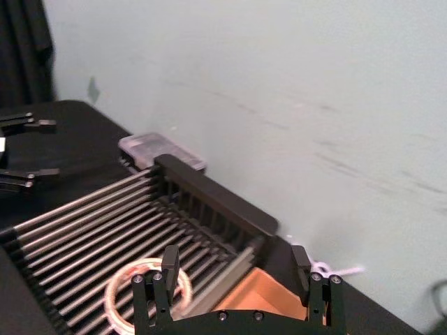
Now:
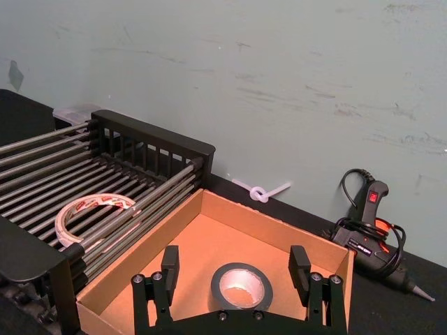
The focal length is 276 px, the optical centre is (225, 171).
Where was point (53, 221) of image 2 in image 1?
[105, 286]
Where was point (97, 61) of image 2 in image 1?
[166, 93]
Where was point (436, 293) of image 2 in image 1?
out of view
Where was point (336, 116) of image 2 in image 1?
[439, 215]
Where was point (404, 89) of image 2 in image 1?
out of view
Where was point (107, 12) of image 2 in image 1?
[181, 47]
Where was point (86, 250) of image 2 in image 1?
out of view
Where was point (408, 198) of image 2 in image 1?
out of view
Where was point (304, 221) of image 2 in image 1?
[373, 319]
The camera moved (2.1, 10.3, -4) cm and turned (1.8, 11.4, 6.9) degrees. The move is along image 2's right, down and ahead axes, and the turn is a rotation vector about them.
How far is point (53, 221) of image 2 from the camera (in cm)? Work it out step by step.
Match in image 1: (105, 286)
Lens distortion: small
Without the rotation = (105, 286) rotated by (-1.8, -11.4, -6.9) degrees = (48, 329)
Parallax in y = 329 - 221 = 108 px
Pixels from centre = 329 - 171 = 158 px
Depth = (focal length × move down - pixels from centre × move ahead) / parallax = (276 × 10.3 - 158 × (-4)) / 108 = (2842.8 - (-632)) / 108 = 3474.8 / 108 = 32.2 cm
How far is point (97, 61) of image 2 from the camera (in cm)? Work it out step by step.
Match in image 1: (166, 93)
Lens distortion: small
Without the rotation = (166, 93) rotated by (-1.8, -11.4, -6.9) degrees = (97, 109)
Parallax in y = 109 - 61 = 48 px
Pixels from centre = 109 - 171 = -62 px
Depth = (focal length × move down - pixels from centre × move ahead) / parallax = (276 × 10.3 - (-62) × (-4)) / 48 = (2842.8 - 248) / 48 = 2594.8 / 48 = 54.1 cm
